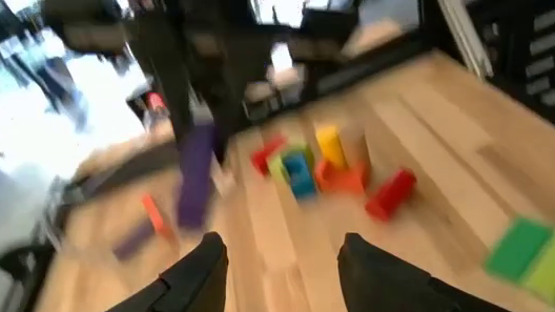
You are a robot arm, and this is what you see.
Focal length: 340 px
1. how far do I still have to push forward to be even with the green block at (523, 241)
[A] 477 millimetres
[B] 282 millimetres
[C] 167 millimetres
C
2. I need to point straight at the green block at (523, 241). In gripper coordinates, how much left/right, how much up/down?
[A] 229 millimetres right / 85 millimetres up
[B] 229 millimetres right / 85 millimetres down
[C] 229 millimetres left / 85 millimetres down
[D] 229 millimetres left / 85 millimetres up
B
